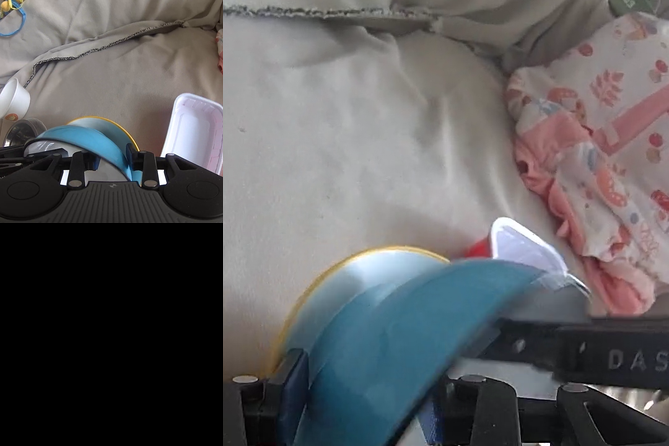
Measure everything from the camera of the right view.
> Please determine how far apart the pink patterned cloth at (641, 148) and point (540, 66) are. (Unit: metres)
0.192 metres.
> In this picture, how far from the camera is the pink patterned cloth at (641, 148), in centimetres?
60.1 centimetres.
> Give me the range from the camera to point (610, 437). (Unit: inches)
3.2 inches.
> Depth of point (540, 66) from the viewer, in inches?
26.2 inches.
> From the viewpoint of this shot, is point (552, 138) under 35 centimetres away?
No.
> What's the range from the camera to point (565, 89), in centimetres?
61.7 centimetres.
